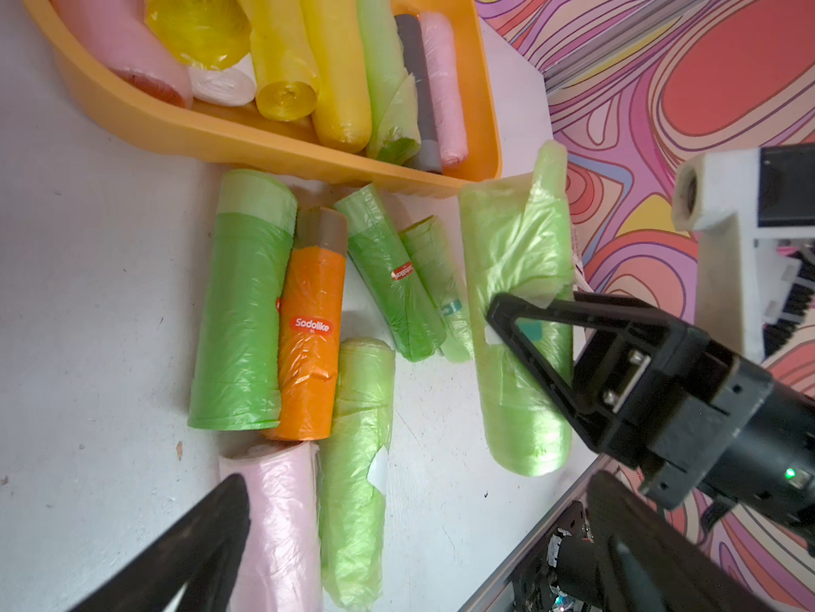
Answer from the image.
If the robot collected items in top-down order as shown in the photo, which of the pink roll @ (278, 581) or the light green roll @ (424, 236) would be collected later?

The pink roll.

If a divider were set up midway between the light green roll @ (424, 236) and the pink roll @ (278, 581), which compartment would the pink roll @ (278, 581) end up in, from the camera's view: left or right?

Left.

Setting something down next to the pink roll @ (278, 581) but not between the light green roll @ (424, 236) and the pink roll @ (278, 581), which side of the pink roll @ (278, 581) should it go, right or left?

Left.

